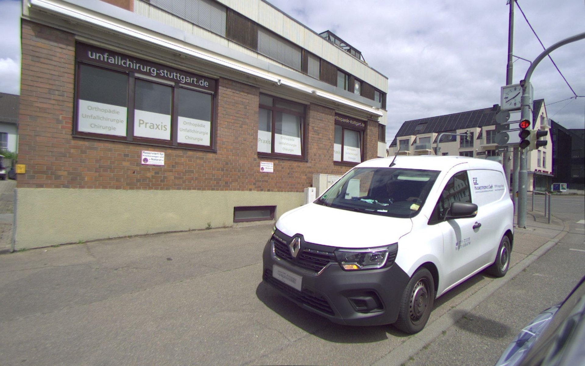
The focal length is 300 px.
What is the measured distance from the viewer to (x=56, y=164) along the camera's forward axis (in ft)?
18.2

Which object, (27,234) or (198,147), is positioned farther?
(198,147)

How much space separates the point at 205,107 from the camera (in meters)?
7.76

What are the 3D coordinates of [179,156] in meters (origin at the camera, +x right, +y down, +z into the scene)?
(-2.54, -0.51, 7.06)

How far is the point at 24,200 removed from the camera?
5273 millimetres

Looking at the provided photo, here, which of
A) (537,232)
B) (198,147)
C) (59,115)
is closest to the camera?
(59,115)

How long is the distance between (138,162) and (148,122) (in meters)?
0.92

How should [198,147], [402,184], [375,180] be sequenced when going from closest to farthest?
[402,184], [375,180], [198,147]

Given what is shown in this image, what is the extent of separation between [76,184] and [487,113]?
5504 cm

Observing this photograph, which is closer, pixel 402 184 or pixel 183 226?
pixel 402 184

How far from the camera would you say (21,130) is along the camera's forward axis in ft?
17.2

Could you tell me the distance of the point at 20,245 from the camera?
5.25 metres

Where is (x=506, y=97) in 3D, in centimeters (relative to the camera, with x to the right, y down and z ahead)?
(913, -331, 1269)

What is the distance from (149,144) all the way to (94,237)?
2.09m

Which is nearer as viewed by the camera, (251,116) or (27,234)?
(27,234)

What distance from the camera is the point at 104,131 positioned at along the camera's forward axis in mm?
6210

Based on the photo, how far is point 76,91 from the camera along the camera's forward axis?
19.2 feet

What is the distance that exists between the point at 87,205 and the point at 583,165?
219 feet

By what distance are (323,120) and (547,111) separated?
4922 cm

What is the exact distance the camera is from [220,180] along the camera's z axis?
774 centimetres

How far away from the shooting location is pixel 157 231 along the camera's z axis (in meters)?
6.73

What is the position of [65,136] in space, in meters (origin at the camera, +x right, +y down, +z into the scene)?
(-4.16, -0.77, 5.65)

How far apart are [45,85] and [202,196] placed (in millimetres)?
3619
